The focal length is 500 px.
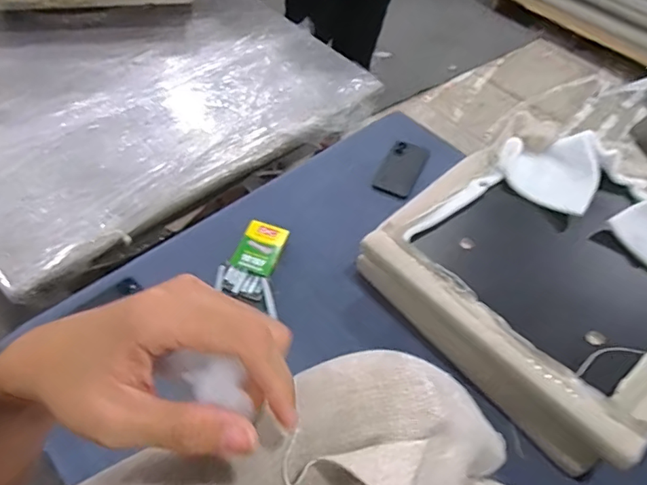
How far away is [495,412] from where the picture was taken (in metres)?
0.812

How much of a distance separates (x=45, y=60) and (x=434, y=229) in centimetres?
107.2

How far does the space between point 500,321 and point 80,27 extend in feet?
4.195

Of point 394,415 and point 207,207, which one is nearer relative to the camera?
point 394,415

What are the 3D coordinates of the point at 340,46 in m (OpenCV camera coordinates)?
(0.054, -0.682, 1.755)

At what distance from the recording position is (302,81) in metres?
1.266

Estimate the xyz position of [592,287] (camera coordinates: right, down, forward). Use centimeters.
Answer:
(40.3, 7.0, 80.9)

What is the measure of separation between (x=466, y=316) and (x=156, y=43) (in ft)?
3.510

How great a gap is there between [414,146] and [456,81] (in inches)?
63.59

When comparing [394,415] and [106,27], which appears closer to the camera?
[394,415]

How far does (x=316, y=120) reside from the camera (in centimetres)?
119.9

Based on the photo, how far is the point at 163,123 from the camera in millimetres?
1150

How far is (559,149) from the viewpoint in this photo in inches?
36.42

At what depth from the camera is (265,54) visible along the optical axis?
131.7 centimetres

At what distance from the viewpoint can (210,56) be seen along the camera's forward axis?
4.250 ft

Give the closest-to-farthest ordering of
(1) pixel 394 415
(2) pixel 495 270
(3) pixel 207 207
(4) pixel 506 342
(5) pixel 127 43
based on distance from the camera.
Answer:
(1) pixel 394 415 < (4) pixel 506 342 < (2) pixel 495 270 < (3) pixel 207 207 < (5) pixel 127 43

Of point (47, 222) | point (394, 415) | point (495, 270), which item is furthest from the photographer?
point (47, 222)

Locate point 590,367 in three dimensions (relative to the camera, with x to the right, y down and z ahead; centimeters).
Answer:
(35.9, 17.0, 72.2)

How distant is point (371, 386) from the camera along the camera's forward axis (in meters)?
0.237

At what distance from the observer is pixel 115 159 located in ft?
3.433

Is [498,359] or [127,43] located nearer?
[498,359]

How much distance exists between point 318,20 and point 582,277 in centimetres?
119.9

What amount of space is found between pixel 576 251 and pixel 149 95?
0.971 m
